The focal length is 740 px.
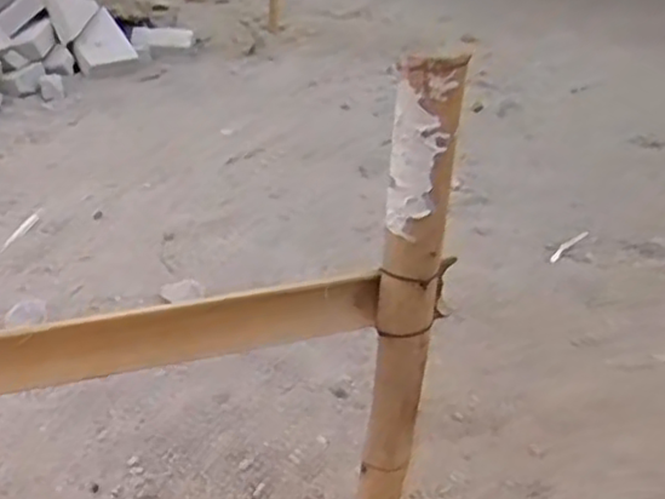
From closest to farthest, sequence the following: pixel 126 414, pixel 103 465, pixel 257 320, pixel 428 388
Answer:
pixel 257 320, pixel 103 465, pixel 126 414, pixel 428 388

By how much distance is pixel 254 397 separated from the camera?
1.061 meters

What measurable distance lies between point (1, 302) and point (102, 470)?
484mm

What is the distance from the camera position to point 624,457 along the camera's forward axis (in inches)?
41.54

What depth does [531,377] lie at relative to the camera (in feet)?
3.872

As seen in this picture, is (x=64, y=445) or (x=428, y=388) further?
(x=428, y=388)

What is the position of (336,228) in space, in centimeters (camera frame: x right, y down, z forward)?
(0.0, -4.3, 164.3)

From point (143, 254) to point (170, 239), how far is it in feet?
0.267

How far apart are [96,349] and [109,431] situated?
0.399 metres

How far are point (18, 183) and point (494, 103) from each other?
1.471 meters

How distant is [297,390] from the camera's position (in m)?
1.081

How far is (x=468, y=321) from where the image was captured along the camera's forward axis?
1.277 m

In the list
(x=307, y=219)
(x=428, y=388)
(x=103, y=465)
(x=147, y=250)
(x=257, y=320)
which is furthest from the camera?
(x=307, y=219)

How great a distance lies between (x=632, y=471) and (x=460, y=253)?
582 mm

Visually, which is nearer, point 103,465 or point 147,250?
point 103,465

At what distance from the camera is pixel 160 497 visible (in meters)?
0.840

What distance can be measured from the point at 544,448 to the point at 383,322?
0.441m

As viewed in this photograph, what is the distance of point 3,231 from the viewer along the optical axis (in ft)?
5.110

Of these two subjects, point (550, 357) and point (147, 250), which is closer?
point (550, 357)

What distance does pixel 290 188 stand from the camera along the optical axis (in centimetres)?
192.9

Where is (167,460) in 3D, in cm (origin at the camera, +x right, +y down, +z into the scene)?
(-20.8, 26.9, 90.6)

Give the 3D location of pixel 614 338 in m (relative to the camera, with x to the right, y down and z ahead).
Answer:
(0.430, 0.146, 1.279)

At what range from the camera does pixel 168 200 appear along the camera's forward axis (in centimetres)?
174.1
